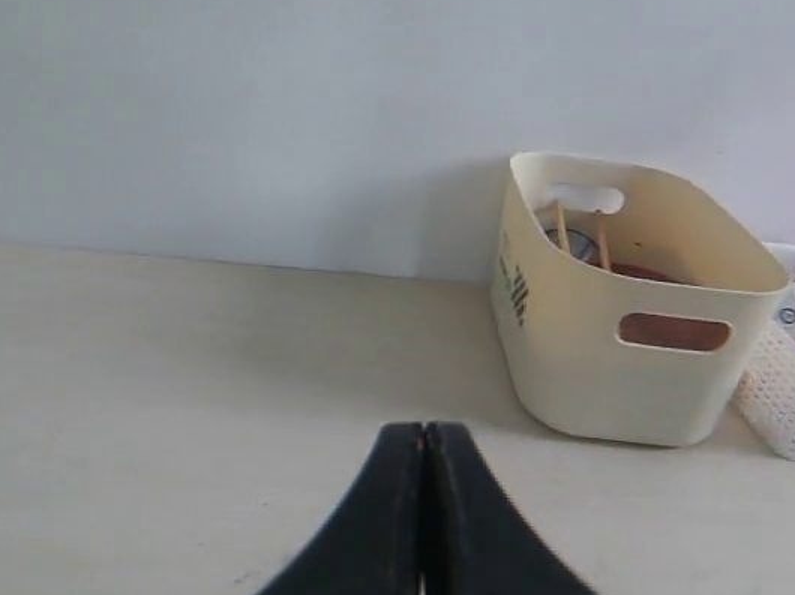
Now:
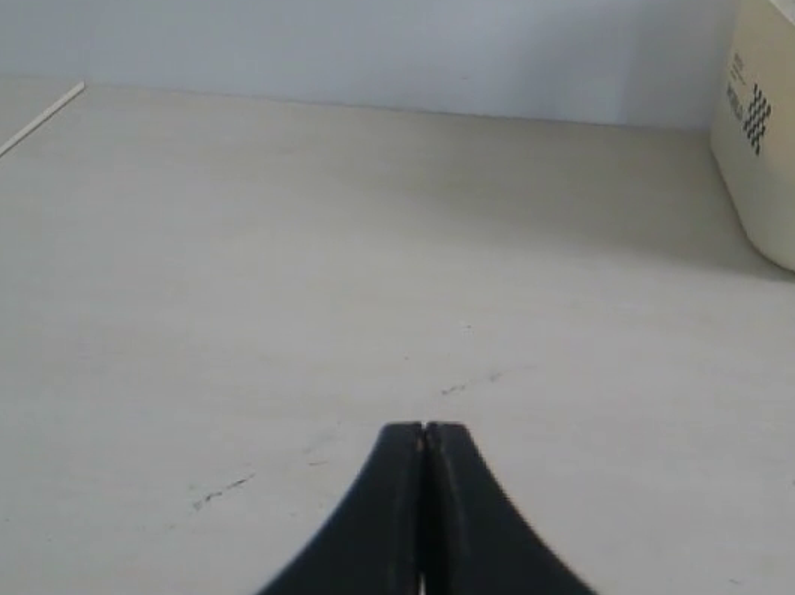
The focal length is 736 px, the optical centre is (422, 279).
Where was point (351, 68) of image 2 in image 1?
[158, 223]
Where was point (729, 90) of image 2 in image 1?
[501, 259]
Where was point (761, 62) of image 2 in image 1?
[521, 249]
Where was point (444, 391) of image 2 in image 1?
[238, 586]
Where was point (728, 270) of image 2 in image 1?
[501, 430]
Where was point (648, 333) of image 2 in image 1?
hidden
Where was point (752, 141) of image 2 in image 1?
[517, 313]
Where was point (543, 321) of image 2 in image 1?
[338, 496]
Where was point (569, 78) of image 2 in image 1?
[368, 239]
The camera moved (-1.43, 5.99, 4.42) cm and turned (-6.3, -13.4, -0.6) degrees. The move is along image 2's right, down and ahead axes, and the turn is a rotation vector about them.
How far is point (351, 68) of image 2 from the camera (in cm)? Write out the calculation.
In image 1: (158, 223)
Lens distortion: small
Corrected for the turn = (158, 223) rotated by (6.3, 13.4, 0.6) degrees = (339, 144)
Shift in y = 144 - 68 = 76 px
Pixels from centre = 144 - 279 = -135 px
Depth = (focal length * move down - pixels from centre * move ahead) / shift = (736 * 5.99 - (-135) * 4.42) / 76 = (4408.64 - (-596.7)) / 76 = 5005.34 / 76 = 65.9 cm
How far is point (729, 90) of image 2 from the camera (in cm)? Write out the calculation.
In image 1: (501, 259)
Lens distortion: small
Corrected for the turn = (501, 259) rotated by (6.3, 13.4, 0.6) degrees = (686, 176)
Shift in y = 176 - 90 = 86 px
Pixels from centre = 176 - 279 = -103 px
Depth = (focal length * move down - pixels from centre * move ahead) / shift = (736 * 5.99 - (-103) * 4.42) / 86 = (4408.64 - (-455.26)) / 86 = 4863.9 / 86 = 56.6 cm
